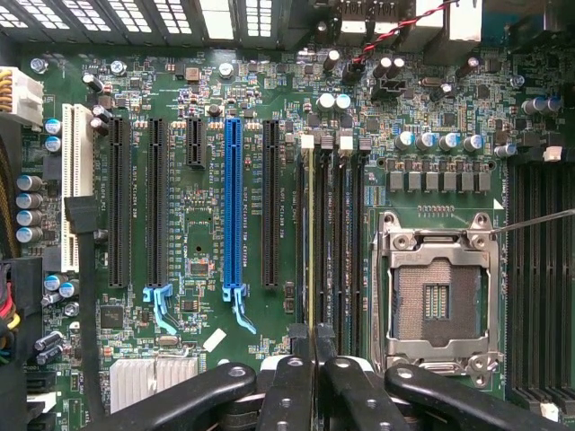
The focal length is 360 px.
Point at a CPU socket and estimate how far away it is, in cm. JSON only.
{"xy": [434, 276], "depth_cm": 20.2}
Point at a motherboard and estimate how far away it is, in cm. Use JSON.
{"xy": [276, 189], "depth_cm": 19.6}
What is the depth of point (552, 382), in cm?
20.6
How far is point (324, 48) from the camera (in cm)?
20.1
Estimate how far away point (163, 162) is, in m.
0.19
